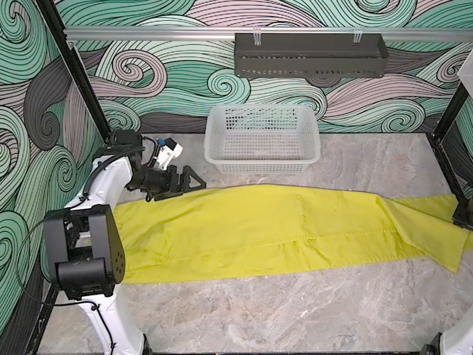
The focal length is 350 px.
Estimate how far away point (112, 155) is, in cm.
65.3
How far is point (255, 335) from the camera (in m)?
0.818
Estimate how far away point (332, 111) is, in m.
1.211
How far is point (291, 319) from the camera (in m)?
0.840
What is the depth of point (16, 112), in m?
0.811
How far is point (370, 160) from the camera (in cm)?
117.1
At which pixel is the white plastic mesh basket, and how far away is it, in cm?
(243, 140), 121.4 cm
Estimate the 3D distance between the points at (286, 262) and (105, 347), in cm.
47.1
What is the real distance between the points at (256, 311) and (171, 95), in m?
0.723
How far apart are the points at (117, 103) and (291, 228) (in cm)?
71.2
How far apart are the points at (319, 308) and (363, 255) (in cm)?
19.3
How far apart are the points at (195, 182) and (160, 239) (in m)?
0.228
